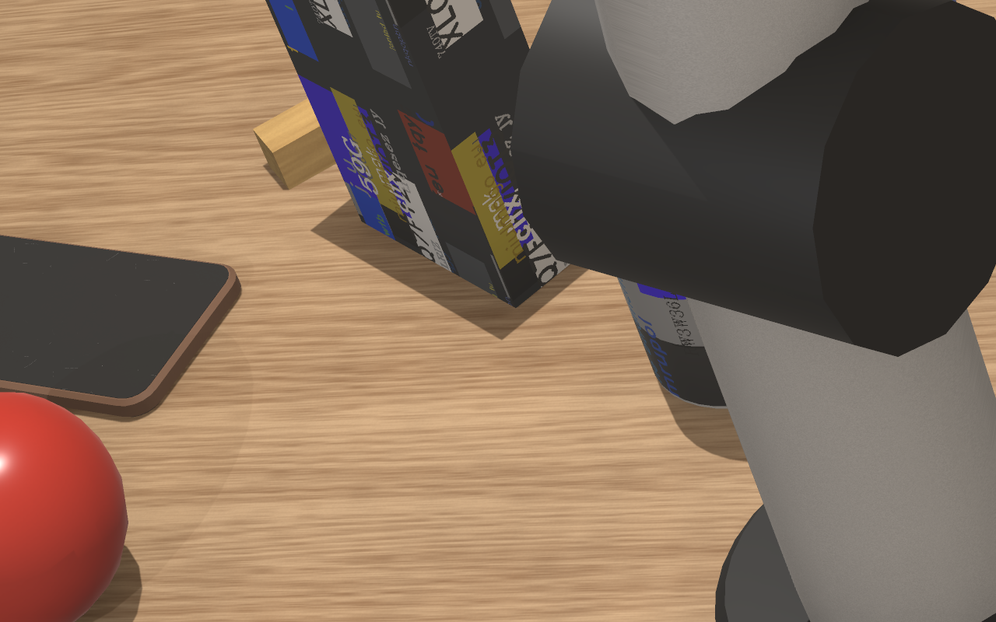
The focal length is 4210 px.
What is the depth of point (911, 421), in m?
1.104
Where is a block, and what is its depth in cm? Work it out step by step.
Location: (295, 145)
Opposite edges: (278, 114), (313, 176)
Size in pixels = sqrt((313 - 278)**2 + (176 - 114)**2) = 71 px
Actual size ~ 2.5 cm
Depth = focal length * actual size / size in pixels = 4210 * 2.5 / 71 = 148.2 cm
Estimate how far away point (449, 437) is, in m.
1.333
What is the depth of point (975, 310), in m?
1.301
